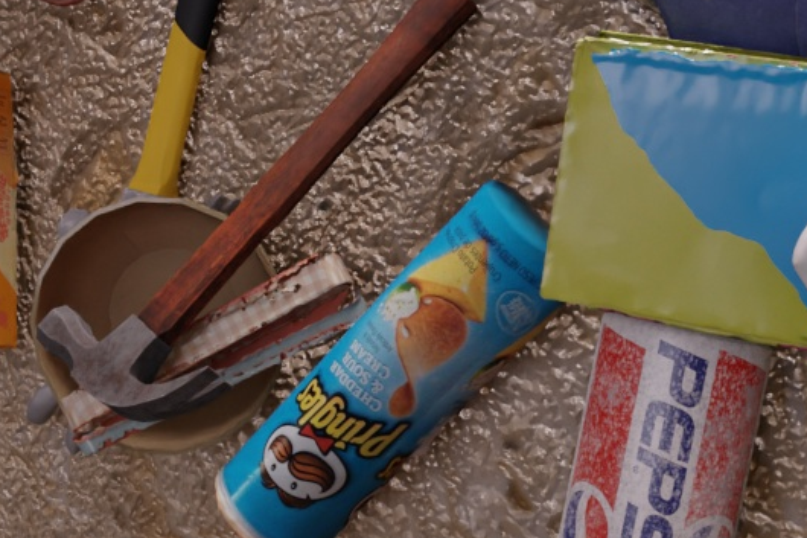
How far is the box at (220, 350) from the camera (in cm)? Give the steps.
Opposite edges: (65, 438), (354, 277)
Real size ~ 18.5 cm
Size in the image = sqrt((354 - 65)**2 + (438 - 277)**2) = 331 px
Focal length ~ 1400 px
Distance = focal length * real size / size in the image = 1400 * 18.5 / 331 = 78.2 cm
